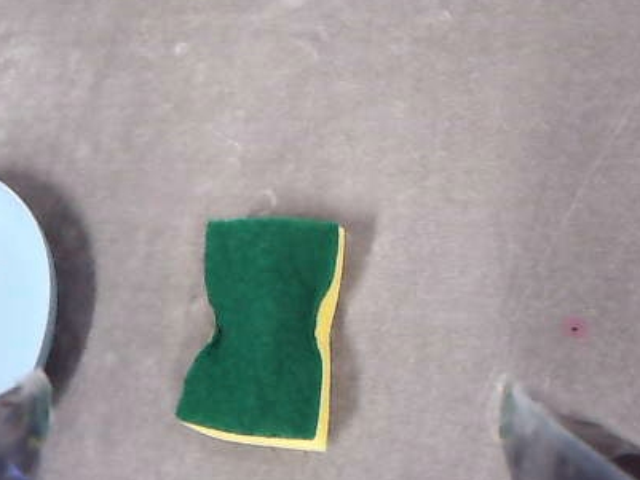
depth of the surface at x=213, y=340
Answer in a sentence.
Answer: From the viewpoint of this photo, the surface at x=213, y=340 is 34.4cm away.
Compare the depth of the surface at x=161, y=424 and the surface at x=98, y=166. Which is farther? Answer in a sentence.
Answer: Between the surface at x=161, y=424 and the surface at x=98, y=166, the more distant from the lens is the surface at x=98, y=166.
quick q: the surface at x=299, y=144 farther from cam than the surface at x=533, y=359?
Answer: Yes
Need the closer of the surface at x=431, y=141 and the surface at x=133, y=2 to the camera. Answer in a sentence.
Answer: In this photo, of the surface at x=431, y=141 and the surface at x=133, y=2, the one closer to the camera is the surface at x=431, y=141.
